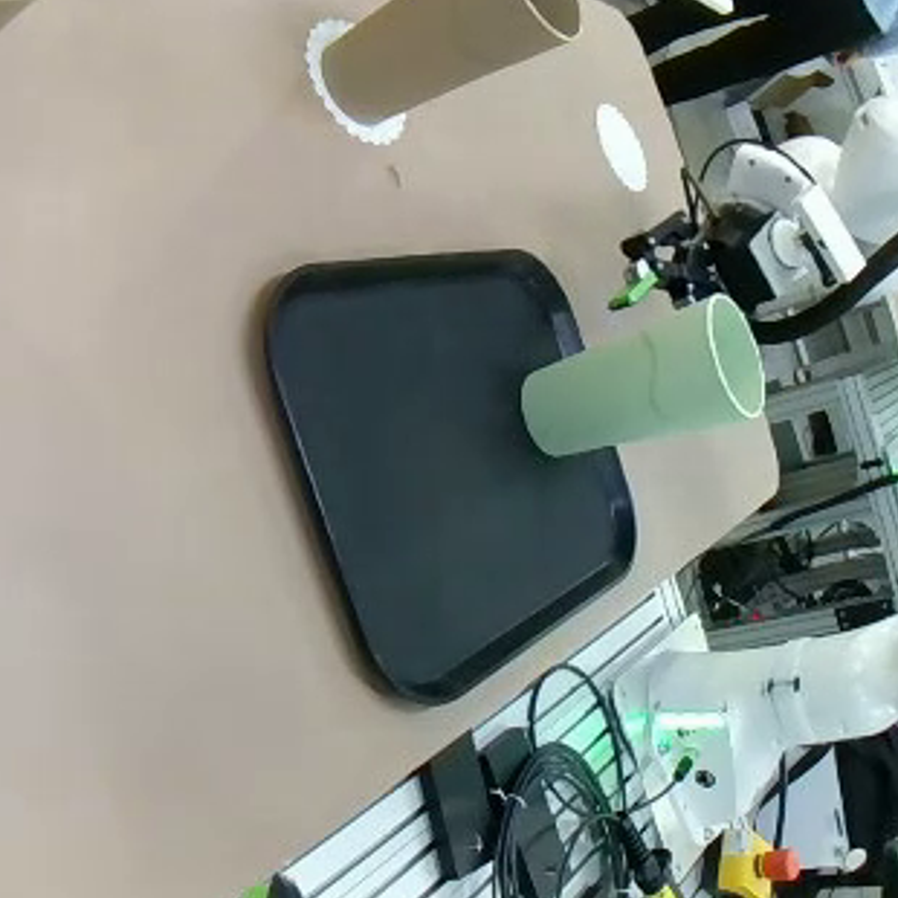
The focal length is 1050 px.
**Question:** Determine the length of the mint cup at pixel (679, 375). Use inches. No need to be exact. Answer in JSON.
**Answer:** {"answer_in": 7}

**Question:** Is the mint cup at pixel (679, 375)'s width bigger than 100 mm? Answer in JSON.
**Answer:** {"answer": false}

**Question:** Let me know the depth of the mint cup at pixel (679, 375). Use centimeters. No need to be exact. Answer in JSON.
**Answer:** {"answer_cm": 68}

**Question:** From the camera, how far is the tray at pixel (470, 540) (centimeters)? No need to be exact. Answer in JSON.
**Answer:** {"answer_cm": 67}

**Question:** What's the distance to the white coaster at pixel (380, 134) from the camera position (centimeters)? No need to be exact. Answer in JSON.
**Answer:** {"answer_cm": 67}

